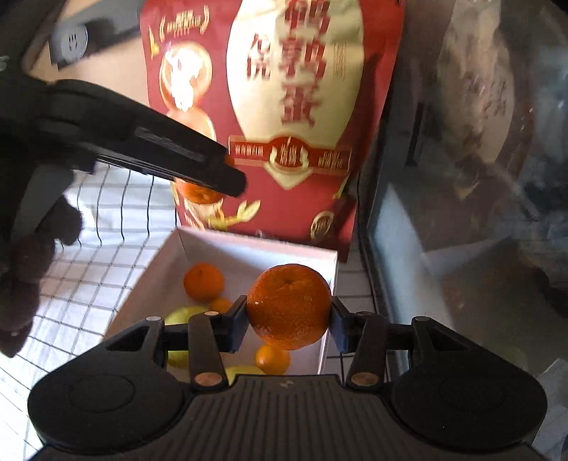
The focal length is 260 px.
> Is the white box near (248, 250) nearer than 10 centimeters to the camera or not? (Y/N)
N.
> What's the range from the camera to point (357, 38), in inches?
6.6 inches.
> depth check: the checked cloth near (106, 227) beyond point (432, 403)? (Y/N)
Y.
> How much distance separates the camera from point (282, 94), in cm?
20.4 centimeters.
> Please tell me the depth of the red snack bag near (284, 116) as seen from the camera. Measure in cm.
21.7 centimeters.
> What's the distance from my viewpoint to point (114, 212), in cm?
36.3 centimeters.
